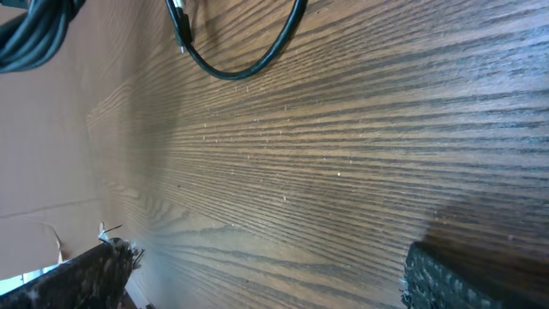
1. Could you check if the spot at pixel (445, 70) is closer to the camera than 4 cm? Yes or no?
no
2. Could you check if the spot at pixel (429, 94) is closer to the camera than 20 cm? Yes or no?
yes
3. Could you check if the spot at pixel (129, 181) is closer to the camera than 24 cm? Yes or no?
no
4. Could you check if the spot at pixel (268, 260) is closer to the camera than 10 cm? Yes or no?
no
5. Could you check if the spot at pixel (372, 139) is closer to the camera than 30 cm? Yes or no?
yes
